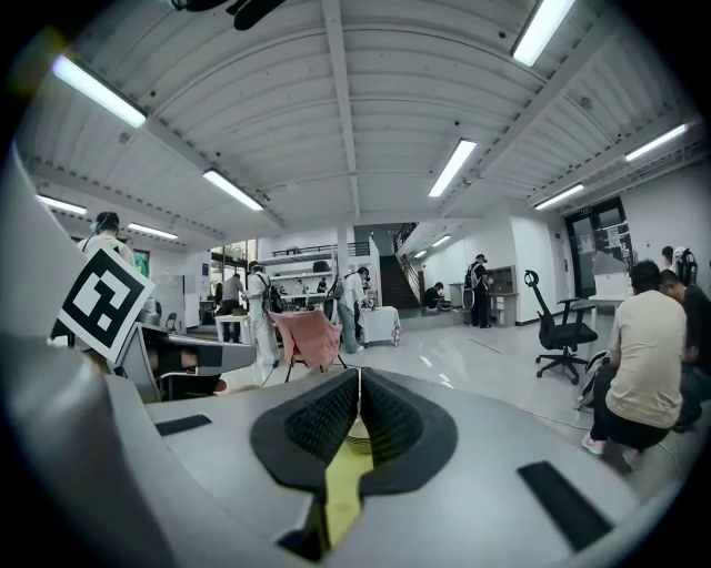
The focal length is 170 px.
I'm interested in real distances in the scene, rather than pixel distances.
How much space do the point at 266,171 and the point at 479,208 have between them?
4.745 m

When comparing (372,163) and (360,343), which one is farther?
(360,343)

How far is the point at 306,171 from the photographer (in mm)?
2298

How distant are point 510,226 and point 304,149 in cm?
424.0

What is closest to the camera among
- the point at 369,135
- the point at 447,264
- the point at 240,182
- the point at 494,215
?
the point at 369,135

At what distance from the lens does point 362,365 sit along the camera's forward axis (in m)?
2.228

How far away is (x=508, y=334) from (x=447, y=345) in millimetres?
1344

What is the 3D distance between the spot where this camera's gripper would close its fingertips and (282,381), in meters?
2.268

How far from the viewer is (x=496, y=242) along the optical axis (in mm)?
3361

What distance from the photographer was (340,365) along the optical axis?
2245 mm

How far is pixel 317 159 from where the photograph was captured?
6.817 ft

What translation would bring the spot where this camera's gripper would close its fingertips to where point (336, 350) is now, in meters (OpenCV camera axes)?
(-0.291, 0.736, 1.895)

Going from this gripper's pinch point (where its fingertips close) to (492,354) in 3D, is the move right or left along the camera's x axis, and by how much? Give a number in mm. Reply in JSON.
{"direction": "right", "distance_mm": 1898}

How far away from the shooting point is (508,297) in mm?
2961

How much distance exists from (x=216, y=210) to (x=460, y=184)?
16.573 feet

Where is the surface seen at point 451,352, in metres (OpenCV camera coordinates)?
(1.412, 1.020, 2.329)

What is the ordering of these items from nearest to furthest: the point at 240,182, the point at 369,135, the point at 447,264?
the point at 369,135, the point at 240,182, the point at 447,264

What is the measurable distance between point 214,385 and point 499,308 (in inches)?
175.53

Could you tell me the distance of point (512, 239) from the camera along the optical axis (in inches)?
113.33

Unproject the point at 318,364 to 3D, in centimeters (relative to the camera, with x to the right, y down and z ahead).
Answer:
(-43.7, 81.6, 164.3)

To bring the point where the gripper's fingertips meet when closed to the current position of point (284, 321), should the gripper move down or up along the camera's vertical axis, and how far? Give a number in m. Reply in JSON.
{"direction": "down", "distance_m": 0.297}

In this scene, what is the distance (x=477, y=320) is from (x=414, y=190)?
323.6cm

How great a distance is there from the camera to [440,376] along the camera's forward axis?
1694 millimetres

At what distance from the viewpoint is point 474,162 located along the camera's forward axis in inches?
82.26

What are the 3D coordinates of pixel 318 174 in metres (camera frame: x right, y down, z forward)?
(-0.684, -1.831, 2.424)

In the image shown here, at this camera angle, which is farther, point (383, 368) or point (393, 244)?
point (393, 244)

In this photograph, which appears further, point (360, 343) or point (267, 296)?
point (360, 343)
